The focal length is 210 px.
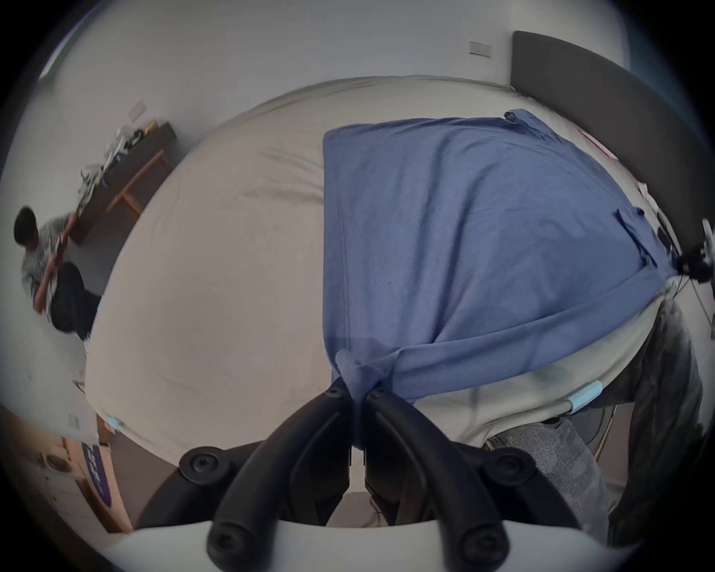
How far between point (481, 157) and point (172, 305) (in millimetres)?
493

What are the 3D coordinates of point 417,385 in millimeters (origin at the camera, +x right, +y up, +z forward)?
(42, -70, 138)

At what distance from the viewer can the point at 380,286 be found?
179mm

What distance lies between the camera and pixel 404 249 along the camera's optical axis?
19.1 cm

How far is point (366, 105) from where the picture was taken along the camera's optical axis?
1.524 feet

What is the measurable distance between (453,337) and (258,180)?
1.257 ft

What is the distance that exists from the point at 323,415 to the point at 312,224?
8.36 inches

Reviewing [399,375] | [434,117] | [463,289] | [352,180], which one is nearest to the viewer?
[399,375]

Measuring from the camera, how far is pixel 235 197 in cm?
30.8

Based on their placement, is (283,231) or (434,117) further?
(434,117)

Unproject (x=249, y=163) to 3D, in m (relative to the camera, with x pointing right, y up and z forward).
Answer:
(-0.237, 0.272, 0.374)

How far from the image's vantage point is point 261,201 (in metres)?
0.28

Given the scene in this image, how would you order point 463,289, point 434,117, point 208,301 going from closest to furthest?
point 463,289
point 208,301
point 434,117

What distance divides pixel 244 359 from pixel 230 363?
18mm

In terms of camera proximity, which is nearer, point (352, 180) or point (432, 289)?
point (432, 289)

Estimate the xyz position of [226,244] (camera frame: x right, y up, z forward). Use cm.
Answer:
(-18.3, 5.9, 25.4)

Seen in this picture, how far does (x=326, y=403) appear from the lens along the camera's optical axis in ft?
0.27

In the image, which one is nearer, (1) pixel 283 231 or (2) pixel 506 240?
(2) pixel 506 240

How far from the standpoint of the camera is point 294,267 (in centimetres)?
21.4

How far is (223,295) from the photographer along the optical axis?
213mm

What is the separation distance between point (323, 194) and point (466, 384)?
0.26m

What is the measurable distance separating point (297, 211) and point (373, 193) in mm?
100

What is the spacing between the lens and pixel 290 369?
0.17 m
